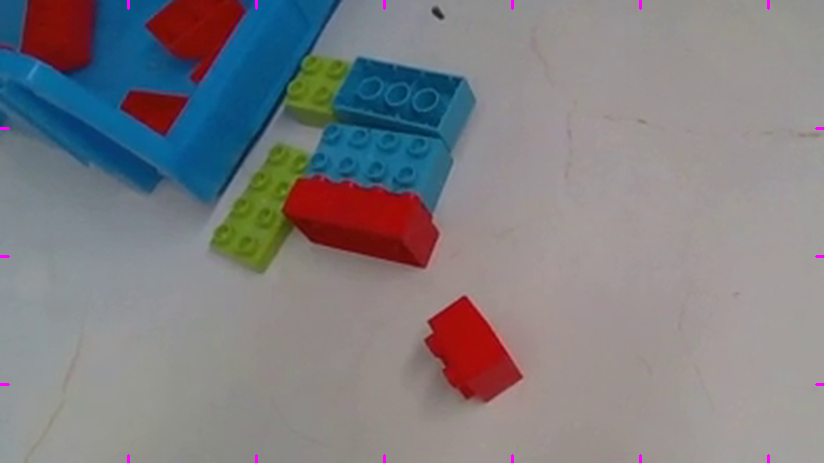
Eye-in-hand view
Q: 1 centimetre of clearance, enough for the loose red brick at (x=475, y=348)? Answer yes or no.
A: no
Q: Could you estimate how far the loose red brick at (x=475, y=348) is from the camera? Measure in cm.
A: 32.2 centimetres
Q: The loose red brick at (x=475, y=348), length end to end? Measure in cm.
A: 4.1 centimetres
